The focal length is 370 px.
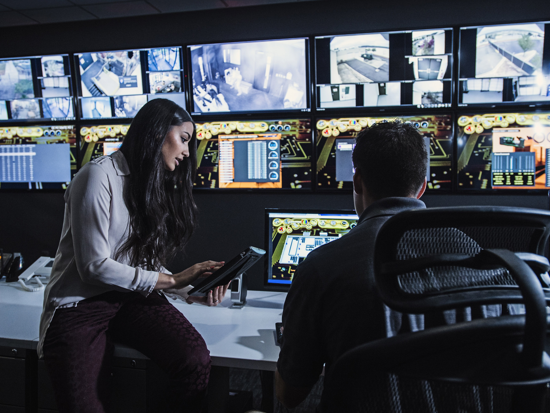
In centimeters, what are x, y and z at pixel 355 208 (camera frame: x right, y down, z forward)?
(21, 1, 96)

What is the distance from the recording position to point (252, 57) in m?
2.24

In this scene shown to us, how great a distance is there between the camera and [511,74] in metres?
1.93

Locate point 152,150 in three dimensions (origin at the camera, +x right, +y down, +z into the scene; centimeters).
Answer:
(-45, -20, 139)

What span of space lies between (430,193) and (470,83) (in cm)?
63

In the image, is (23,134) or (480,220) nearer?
(480,220)

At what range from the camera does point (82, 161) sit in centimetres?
256

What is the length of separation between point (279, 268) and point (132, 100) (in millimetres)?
1506

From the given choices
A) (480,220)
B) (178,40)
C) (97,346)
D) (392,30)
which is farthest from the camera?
(178,40)

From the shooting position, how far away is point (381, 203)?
2.58 ft

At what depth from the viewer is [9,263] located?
7.55ft

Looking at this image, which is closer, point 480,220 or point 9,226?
point 480,220

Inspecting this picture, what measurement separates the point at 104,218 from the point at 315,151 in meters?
1.32

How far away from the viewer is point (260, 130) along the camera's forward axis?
7.52 ft

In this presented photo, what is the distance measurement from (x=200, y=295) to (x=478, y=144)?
65.6 inches

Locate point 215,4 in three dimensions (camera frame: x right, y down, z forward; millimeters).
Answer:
(-365, -1240, 2318)

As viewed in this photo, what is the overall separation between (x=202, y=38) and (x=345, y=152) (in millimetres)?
1187

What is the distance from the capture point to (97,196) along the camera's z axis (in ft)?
4.08

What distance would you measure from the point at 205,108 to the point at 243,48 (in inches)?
16.9

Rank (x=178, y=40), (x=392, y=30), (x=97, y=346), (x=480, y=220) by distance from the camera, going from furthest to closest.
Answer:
(x=178, y=40) → (x=392, y=30) → (x=97, y=346) → (x=480, y=220)

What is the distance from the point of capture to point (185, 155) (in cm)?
157

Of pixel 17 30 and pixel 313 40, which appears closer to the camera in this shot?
pixel 313 40

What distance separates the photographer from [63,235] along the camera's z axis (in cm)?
133
